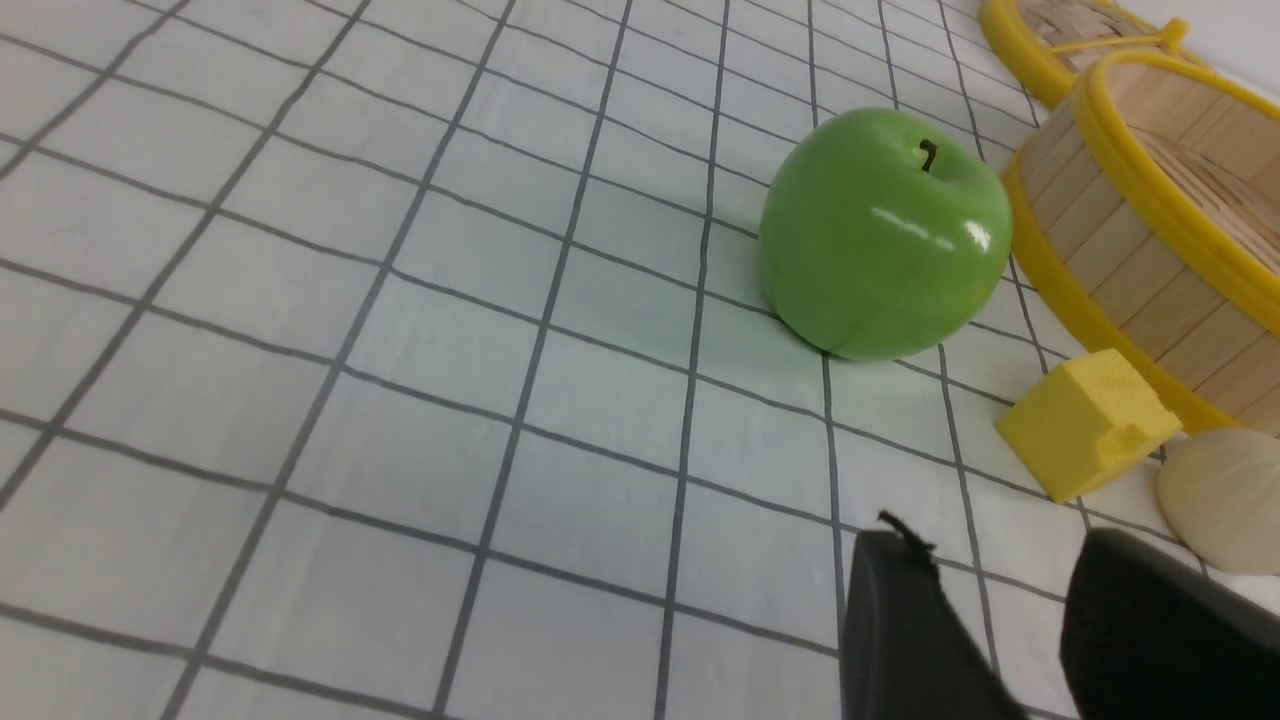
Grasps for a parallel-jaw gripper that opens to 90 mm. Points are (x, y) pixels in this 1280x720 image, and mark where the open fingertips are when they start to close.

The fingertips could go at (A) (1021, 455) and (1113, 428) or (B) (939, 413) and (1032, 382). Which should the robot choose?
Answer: A

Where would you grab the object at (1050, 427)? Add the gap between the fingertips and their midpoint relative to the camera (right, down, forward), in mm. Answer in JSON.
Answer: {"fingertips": [[1022, 363], [1120, 527]], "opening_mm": 69, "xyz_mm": [146, 24, 314]}

